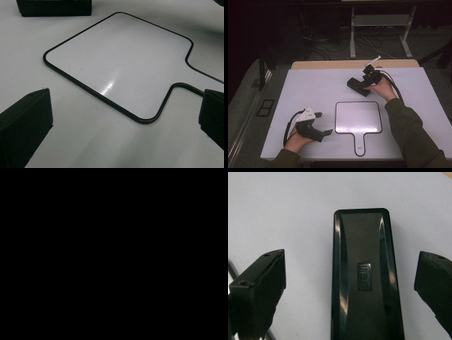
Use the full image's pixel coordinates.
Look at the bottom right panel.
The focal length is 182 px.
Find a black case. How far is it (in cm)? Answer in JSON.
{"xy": [366, 285], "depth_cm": 13.1}
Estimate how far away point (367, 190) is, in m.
0.20
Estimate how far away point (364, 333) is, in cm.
11.8
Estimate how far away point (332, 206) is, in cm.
19.9
